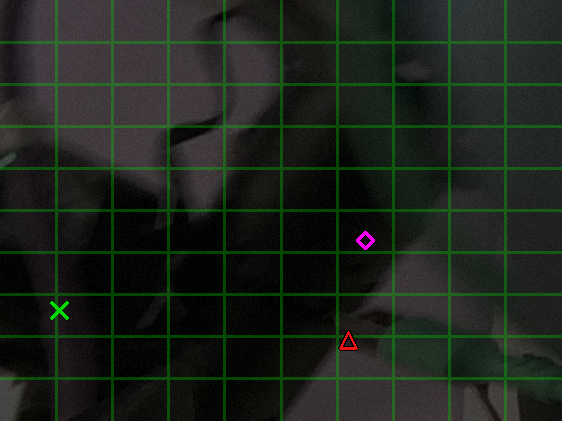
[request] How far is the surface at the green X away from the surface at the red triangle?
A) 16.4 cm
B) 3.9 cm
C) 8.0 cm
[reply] C) 8.0 cm
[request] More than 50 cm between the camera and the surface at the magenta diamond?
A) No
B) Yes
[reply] A) No
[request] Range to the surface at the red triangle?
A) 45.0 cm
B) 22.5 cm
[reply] B) 22.5 cm
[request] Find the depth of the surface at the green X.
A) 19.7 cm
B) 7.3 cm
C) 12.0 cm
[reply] A) 19.7 cm
